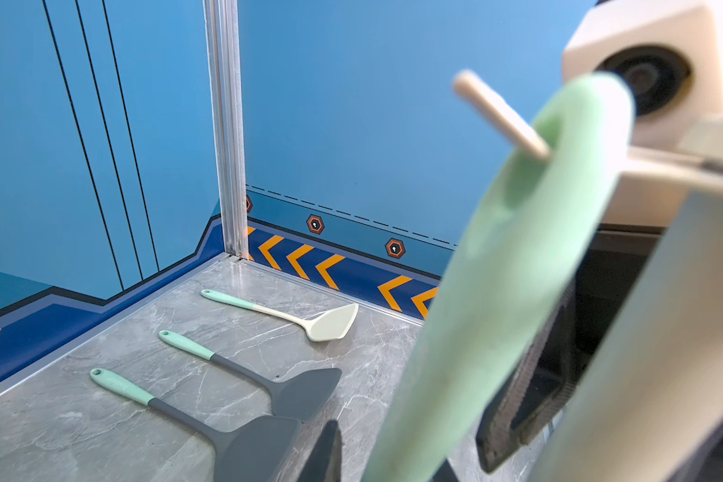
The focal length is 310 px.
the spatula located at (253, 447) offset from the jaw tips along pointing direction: 17.6 centimetres
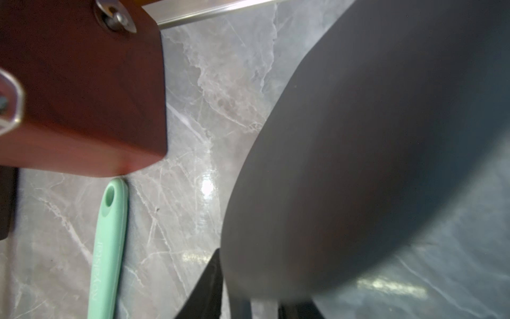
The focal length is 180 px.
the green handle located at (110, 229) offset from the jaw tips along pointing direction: 2.2 centimetres
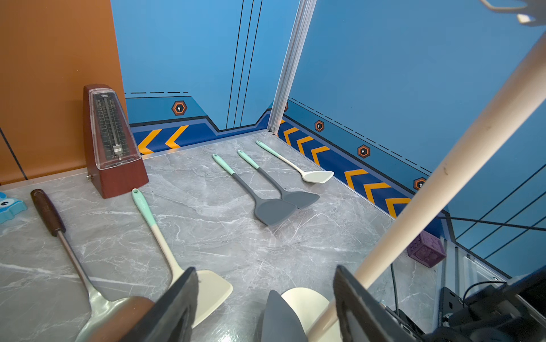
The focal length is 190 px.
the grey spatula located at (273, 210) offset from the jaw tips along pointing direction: 31.2 centimetres
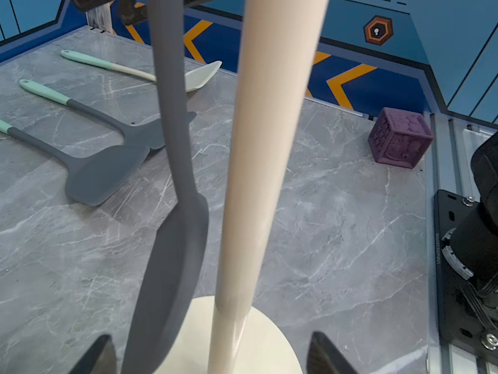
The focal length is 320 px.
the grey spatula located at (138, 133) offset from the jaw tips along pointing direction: 37.8 centimetres
